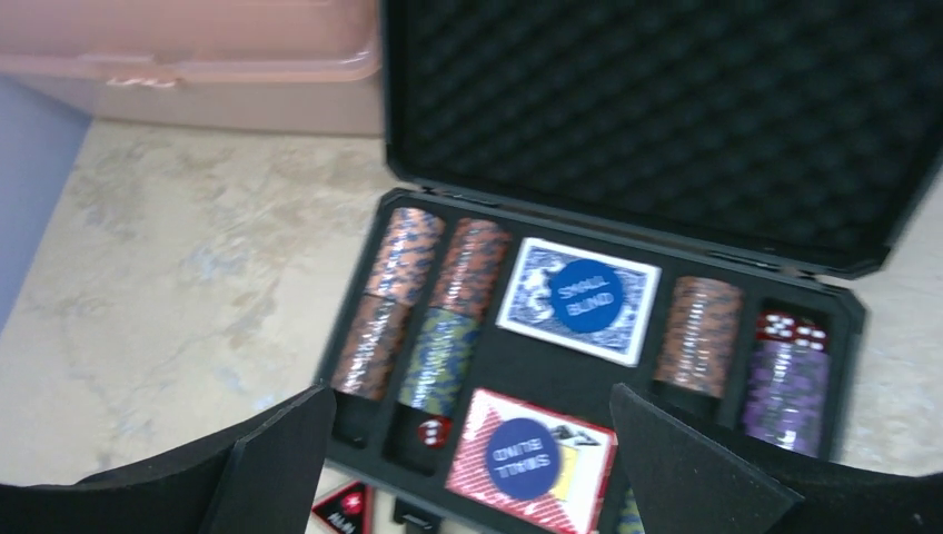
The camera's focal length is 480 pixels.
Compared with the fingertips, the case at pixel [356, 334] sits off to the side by 8 cm left.
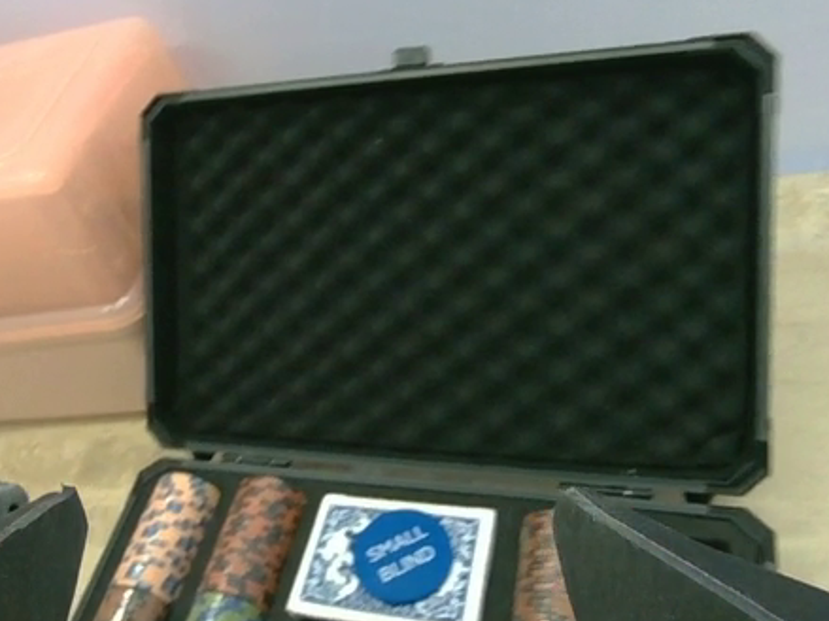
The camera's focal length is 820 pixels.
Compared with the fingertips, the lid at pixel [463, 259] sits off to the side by 8 cm right.
